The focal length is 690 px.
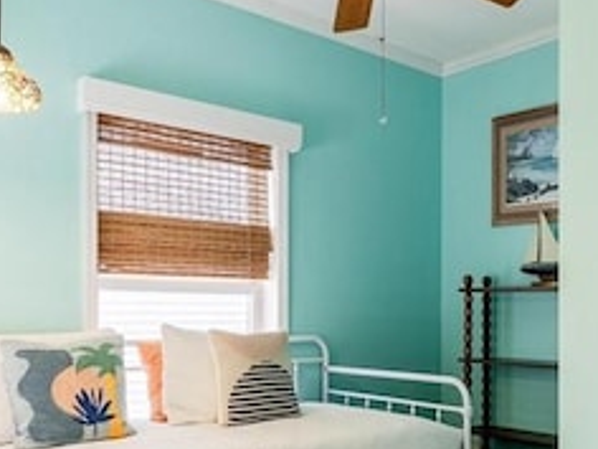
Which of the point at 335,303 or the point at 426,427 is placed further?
the point at 335,303

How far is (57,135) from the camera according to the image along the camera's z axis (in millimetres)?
2914

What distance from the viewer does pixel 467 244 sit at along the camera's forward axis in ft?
13.2

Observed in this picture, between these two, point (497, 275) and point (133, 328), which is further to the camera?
point (497, 275)

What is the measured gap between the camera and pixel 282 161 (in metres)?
3.54

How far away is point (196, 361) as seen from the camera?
277 cm

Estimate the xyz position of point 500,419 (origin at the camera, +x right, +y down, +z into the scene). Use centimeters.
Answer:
(116, 112, 370)

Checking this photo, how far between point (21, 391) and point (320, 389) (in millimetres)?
1595

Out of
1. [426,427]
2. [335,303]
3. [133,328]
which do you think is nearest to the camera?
[426,427]

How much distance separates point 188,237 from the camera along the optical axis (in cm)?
323

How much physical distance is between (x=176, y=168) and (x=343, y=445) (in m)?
1.51

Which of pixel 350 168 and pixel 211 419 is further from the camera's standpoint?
pixel 350 168

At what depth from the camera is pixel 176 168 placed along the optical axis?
3226 mm

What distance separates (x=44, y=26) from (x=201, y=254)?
3.55 ft

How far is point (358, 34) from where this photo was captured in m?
3.85

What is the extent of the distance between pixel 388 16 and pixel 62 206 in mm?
1877

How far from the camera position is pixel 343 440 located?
2338 mm

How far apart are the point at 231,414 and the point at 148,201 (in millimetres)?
1047

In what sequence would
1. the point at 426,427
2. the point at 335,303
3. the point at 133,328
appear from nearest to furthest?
the point at 426,427, the point at 133,328, the point at 335,303

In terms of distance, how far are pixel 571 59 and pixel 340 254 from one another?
5.51 feet

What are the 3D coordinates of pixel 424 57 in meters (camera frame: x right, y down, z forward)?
(0.77, -0.96, 4.17)

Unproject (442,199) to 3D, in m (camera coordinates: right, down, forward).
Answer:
(0.90, -0.14, 4.20)

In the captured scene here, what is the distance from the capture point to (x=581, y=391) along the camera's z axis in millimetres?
2213
